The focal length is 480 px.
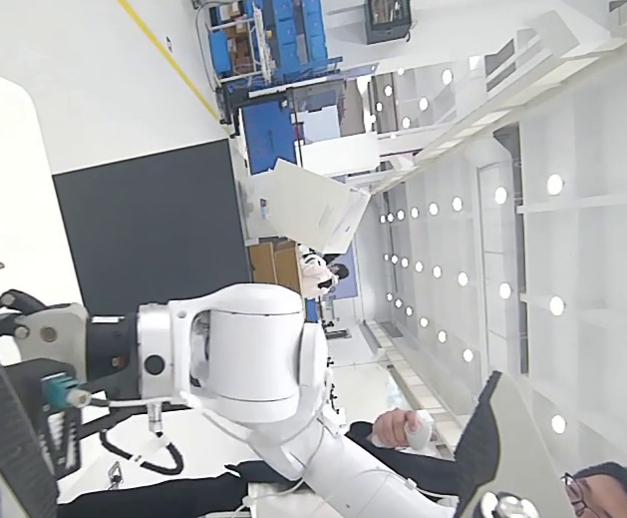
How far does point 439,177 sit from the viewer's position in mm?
7647

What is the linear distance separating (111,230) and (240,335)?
109.0 centimetres

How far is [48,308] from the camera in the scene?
12.49 inches

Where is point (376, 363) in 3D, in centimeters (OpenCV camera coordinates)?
(91.9, 151.0, 695.8)

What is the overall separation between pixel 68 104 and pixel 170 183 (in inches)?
54.50

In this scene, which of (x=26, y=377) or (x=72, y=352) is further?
(x=72, y=352)

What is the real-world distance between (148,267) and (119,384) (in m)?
1.044

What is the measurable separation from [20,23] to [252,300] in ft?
7.300

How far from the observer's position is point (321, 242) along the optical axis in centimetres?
144.1

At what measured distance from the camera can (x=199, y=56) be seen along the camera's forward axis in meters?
5.748

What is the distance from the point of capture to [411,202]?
7634 millimetres

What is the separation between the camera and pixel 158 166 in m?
1.308

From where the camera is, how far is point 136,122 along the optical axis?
10.738ft

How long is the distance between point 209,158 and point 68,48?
5.305ft

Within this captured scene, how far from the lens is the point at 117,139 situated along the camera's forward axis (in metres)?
2.881

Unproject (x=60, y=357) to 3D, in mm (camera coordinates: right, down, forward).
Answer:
(-177, 67, 309)

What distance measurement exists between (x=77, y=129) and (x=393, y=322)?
5.922 m

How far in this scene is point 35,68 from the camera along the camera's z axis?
204.0 cm

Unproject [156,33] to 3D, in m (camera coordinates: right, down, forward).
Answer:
(-1.270, -1.818, 4.058)
